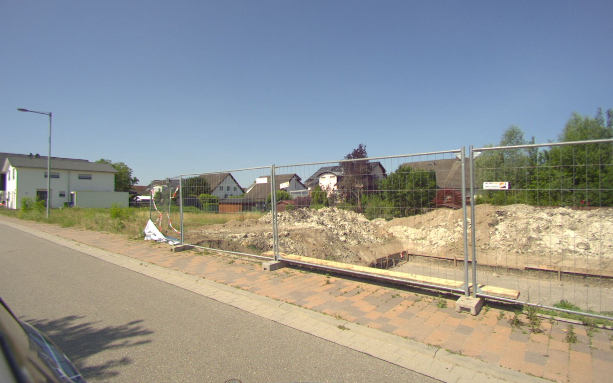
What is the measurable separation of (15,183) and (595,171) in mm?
63325

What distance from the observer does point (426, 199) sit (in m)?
34.2

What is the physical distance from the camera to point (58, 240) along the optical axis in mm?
11287

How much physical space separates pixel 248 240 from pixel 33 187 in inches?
1813

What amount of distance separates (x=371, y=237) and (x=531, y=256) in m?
9.29

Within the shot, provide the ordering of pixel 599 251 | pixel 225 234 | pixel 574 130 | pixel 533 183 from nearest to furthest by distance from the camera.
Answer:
pixel 225 234 < pixel 599 251 < pixel 533 183 < pixel 574 130

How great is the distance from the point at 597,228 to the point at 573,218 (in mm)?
1585

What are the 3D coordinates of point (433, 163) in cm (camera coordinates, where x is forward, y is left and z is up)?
(5543, -2294, 458)

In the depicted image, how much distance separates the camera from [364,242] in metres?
20.8

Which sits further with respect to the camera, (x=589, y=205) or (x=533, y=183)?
(x=533, y=183)

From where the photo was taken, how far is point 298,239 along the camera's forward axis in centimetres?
1474

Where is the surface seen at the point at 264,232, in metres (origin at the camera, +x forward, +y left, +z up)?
(15.01, 1.75, -1.92)

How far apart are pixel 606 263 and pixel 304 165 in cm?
1940

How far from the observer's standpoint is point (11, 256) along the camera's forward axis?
814 cm

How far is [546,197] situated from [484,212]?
7.60 m

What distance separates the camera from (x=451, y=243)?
876 inches

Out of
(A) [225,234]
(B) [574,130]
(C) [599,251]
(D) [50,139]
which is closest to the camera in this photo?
(A) [225,234]

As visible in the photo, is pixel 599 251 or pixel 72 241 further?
pixel 599 251

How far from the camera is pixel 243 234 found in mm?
14329

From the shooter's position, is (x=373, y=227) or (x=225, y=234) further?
(x=373, y=227)

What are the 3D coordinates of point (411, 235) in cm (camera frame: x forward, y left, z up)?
(2516, -865, -345)

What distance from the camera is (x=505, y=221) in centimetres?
2173

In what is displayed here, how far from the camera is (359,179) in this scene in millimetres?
38459
